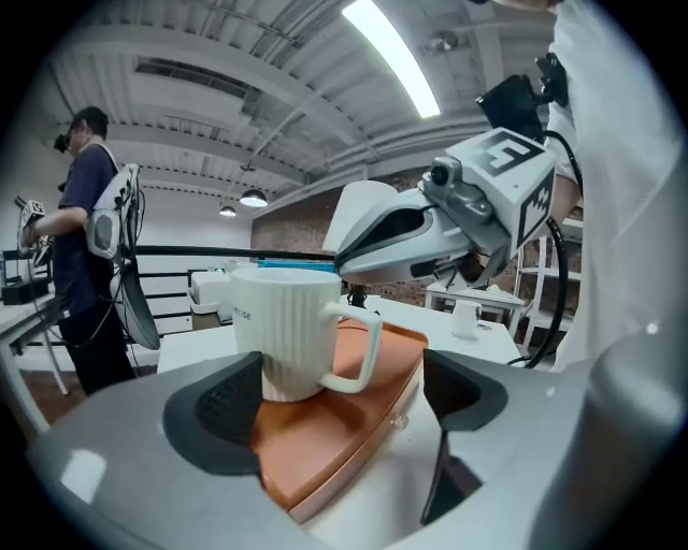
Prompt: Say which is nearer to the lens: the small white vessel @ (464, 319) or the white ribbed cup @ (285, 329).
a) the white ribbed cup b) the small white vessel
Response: a

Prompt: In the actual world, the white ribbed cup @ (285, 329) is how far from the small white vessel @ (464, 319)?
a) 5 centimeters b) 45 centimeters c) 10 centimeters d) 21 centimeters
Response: b

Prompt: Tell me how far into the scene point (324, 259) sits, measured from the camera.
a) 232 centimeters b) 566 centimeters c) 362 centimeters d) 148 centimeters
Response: a

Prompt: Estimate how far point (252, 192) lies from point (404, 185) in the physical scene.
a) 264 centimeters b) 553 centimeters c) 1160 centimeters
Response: a

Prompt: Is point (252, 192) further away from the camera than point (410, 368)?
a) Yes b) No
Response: a

